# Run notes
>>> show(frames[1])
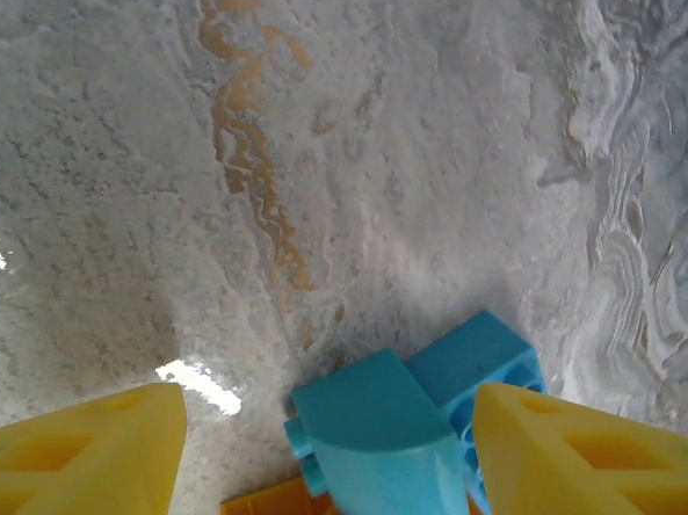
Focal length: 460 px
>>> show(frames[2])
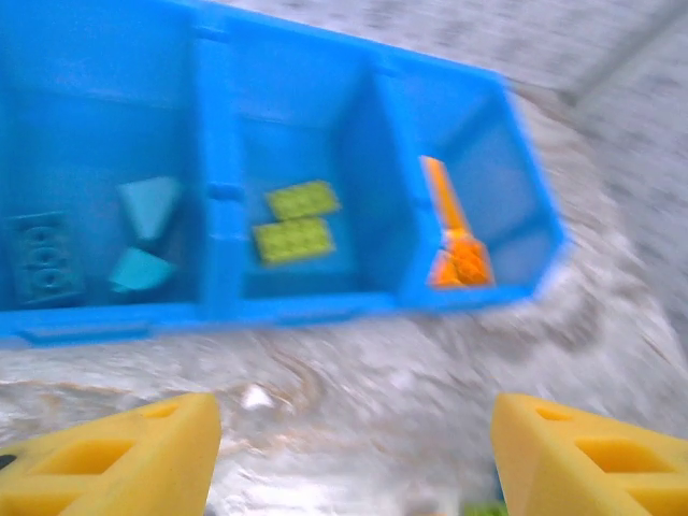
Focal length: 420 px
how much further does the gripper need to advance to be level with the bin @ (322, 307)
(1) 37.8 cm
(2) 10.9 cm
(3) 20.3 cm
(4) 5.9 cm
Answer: 3
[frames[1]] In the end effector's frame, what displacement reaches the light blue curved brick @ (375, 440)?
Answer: 1.0 cm right / 1.0 cm down / 0.1 cm forward.
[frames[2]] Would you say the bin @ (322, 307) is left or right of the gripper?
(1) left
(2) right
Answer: 1
